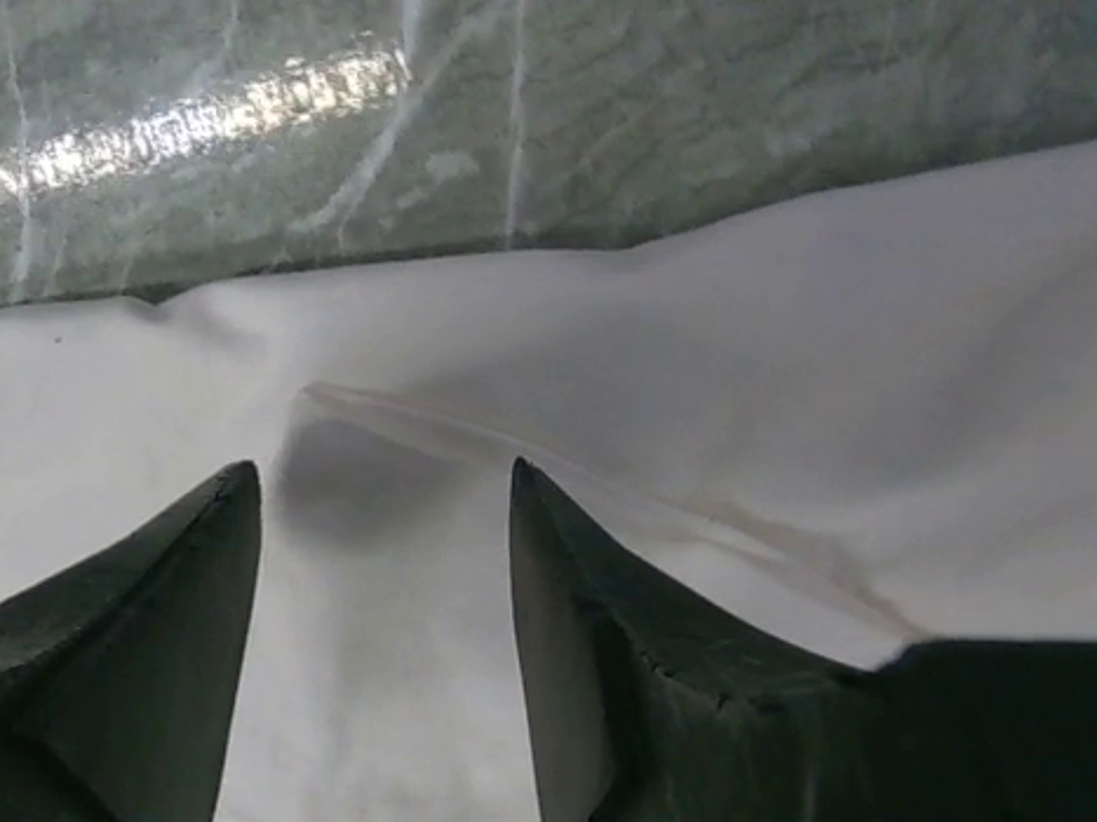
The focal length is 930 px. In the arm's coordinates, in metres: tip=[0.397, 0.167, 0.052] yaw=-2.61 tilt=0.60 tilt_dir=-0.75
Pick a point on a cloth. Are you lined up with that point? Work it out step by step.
Cloth: pixel (856, 409)
Going straight down, the gripper lands at: (408, 441)
Offset right in the picture ≈ 0.078 m
Offset up in the picture ≈ 0.008 m
Picture right, in the arm's axes = (cos(yaw), sin(yaw)) = (cos(-2.61), sin(-2.61)) = (-0.862, -0.507)
Picture up, in the arm's axes = (-sin(yaw), cos(yaw)) = (0.507, -0.862)
Move = offset right × picture right + offset up × picture up = 0.078 × (-0.862, -0.507) + 0.008 × (0.507, -0.862) = (-0.063, -0.046) m
Target = tip + move = (0.397, 0.167) + (-0.063, -0.046) = (0.334, 0.121) m
Distance to move = √((-0.063)² + (-0.046)²) = 0.078 m
Lined up (within 0.02 m)? 0.078 ≥ 0.02, so no
